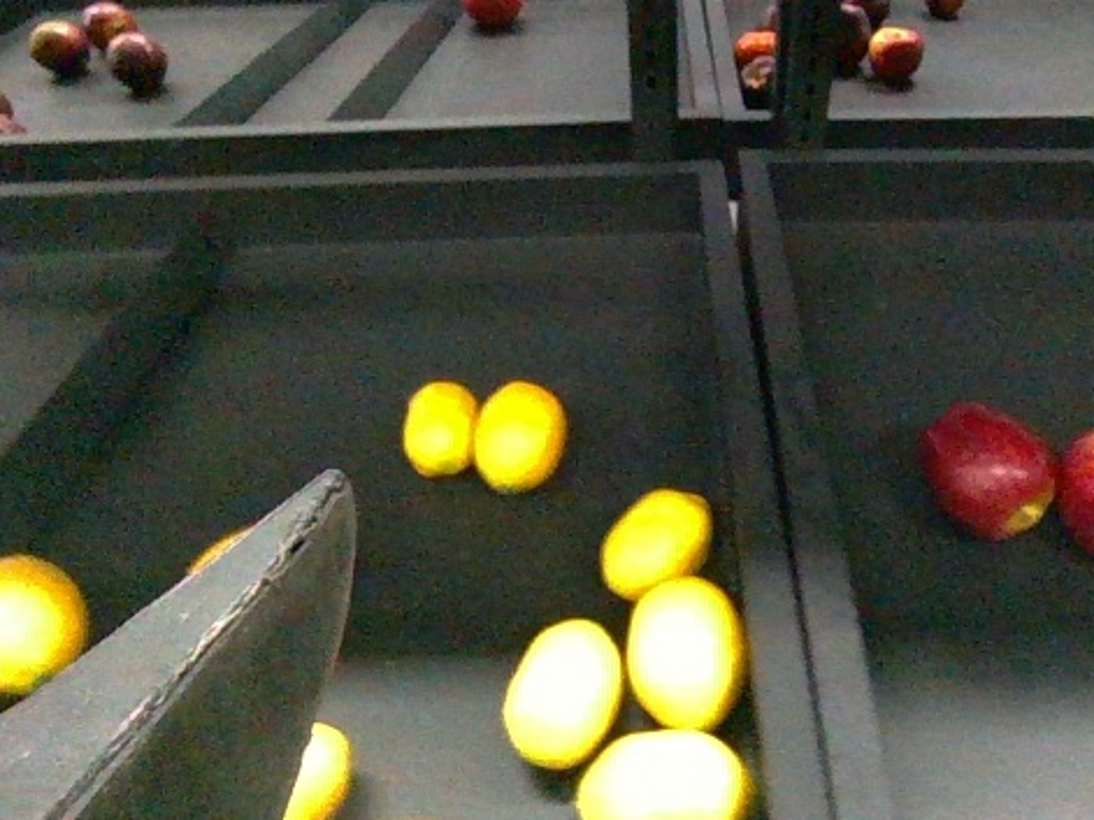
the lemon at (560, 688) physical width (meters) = 0.062
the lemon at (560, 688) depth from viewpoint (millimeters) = 485
